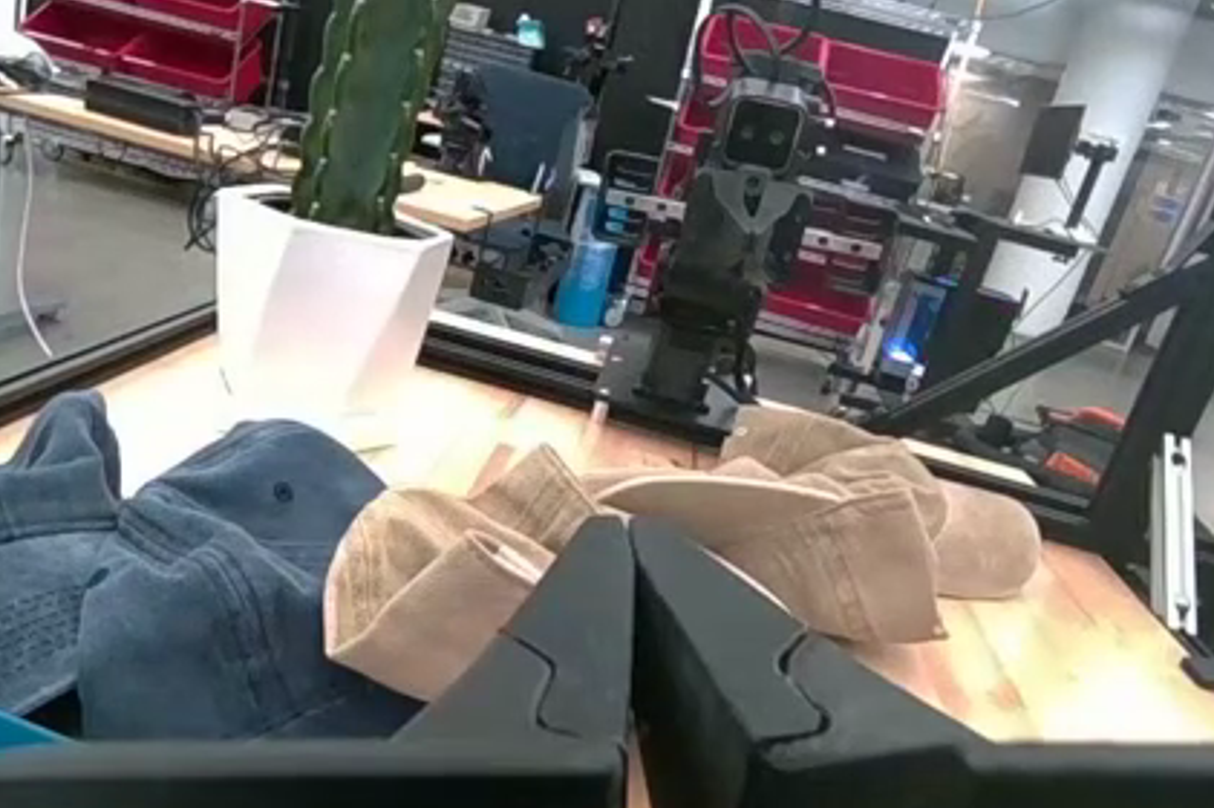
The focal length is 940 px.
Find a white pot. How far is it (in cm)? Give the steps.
Position in the image: (327, 290)
Endpoints: (220, 288), (418, 340)
Apparent size = √((418 − 220)² + (340 − 288)²) = 205 px
True size ≈ 12.4 cm
Distance = focal length × true size / apparent size = 940 × 12.4 / 205 = 56.9 cm
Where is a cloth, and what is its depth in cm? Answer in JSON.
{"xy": [21, 584], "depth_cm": 31.9}
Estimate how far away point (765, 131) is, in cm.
58.5
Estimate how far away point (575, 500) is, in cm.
45.4
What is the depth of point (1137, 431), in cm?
71.6
